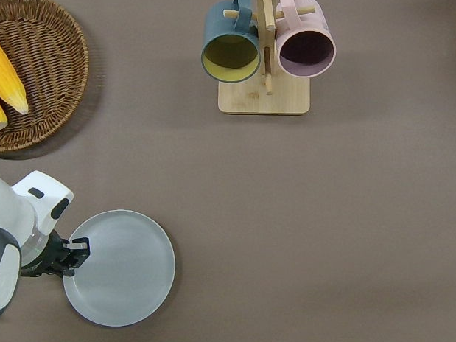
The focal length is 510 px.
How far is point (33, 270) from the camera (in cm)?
69.7
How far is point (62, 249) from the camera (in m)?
0.731
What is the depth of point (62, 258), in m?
0.752
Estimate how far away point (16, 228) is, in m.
0.599
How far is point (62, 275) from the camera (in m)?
0.820
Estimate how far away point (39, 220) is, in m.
0.645
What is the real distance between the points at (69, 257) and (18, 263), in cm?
22.8
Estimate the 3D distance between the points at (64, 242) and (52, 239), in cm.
3.9
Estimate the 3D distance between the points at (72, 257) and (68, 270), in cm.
3.3
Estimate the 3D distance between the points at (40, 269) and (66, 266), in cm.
7.8
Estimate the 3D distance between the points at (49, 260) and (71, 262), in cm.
9.2
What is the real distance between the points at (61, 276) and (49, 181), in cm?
21.3
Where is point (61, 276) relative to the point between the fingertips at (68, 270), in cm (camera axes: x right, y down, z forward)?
-0.4, 0.5, -1.9
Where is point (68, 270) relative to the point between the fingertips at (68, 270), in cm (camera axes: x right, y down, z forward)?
1.1, -0.5, -2.9
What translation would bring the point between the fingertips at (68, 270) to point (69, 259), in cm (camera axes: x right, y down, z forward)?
2.0, -2.7, -4.5
